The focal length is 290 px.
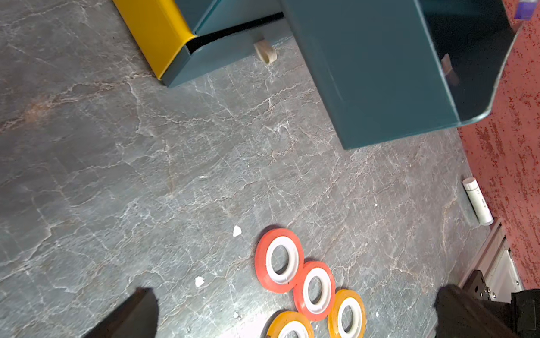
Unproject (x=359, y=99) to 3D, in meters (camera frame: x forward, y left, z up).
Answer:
(0.129, -0.042, 0.030)

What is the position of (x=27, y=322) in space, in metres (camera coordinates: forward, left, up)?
(0.192, 0.139, -0.081)

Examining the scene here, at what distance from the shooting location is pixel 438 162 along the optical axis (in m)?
0.542

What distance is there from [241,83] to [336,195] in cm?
17.1

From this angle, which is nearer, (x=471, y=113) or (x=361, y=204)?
(x=471, y=113)

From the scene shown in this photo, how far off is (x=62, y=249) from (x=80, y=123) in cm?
8.0

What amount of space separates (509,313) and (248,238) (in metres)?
0.381

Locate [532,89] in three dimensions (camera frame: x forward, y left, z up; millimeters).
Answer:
(554, -557, 158)

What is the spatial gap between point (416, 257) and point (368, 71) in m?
0.404

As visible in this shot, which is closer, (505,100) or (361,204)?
(361,204)

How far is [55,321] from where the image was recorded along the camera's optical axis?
0.652 feet

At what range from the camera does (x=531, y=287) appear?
65.8cm

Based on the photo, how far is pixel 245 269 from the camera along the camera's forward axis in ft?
0.902

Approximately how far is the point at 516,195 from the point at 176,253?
750 mm

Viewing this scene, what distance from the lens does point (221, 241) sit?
266 millimetres

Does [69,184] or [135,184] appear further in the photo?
[135,184]

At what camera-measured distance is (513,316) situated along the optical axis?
38.0cm

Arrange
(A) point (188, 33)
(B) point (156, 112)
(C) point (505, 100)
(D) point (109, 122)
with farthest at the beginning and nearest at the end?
(C) point (505, 100)
(B) point (156, 112)
(D) point (109, 122)
(A) point (188, 33)

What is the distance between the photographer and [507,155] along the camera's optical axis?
2.034 feet

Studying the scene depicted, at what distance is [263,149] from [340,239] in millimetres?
140

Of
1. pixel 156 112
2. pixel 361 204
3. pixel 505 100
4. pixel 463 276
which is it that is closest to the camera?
pixel 156 112

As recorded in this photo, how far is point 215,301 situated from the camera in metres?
0.256

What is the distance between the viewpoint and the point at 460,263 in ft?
1.696
